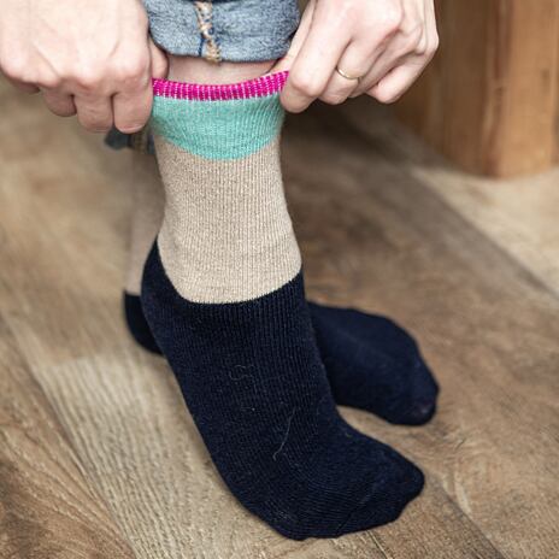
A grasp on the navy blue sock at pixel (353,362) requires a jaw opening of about 8cm.
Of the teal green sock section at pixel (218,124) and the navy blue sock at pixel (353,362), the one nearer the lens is the teal green sock section.
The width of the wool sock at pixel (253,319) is 11cm.
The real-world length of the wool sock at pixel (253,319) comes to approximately 34cm.
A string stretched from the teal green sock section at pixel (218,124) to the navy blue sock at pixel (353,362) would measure 30cm.
